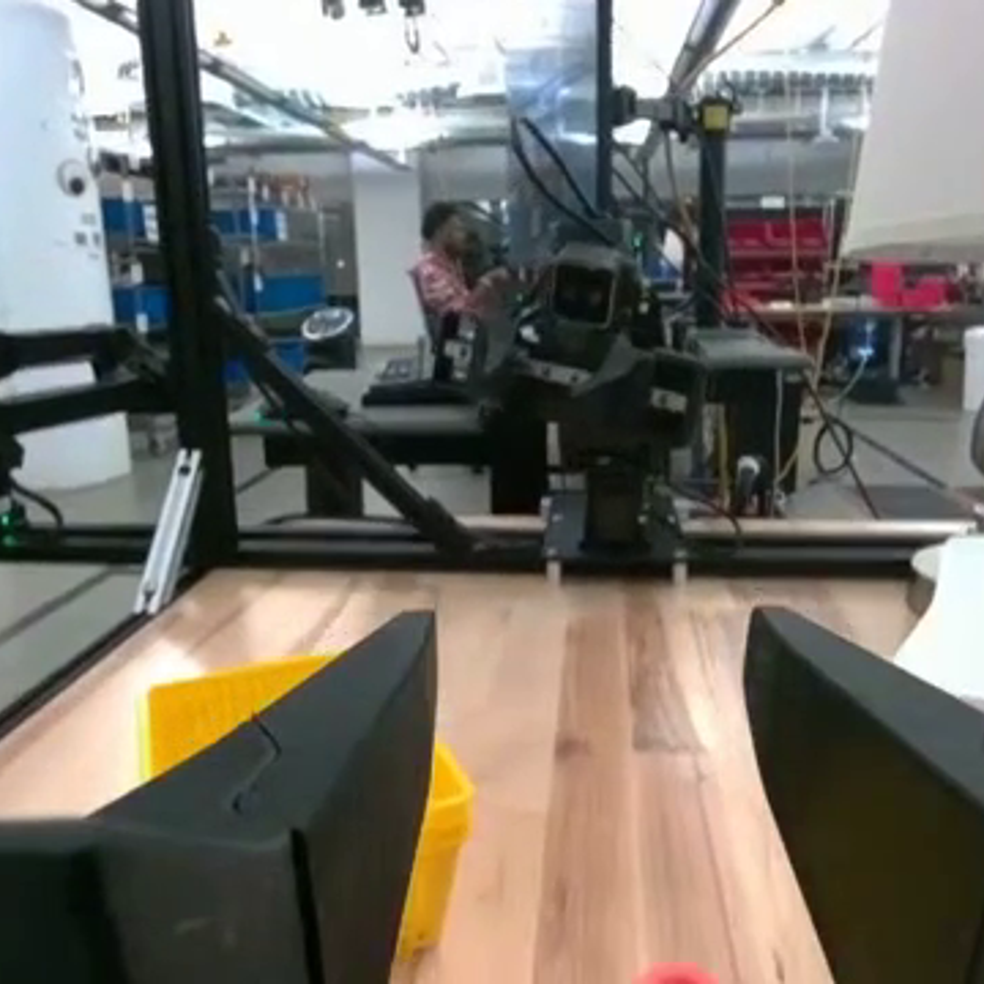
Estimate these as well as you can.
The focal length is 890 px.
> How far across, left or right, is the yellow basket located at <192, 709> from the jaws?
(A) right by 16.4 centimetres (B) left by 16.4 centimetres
(B) left by 16.4 centimetres
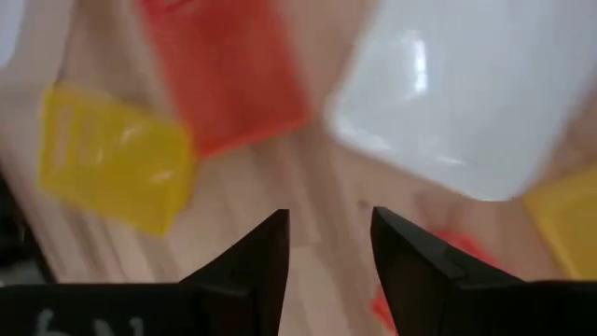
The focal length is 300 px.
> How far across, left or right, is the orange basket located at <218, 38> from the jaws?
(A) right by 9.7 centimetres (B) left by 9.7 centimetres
(B) left by 9.7 centimetres
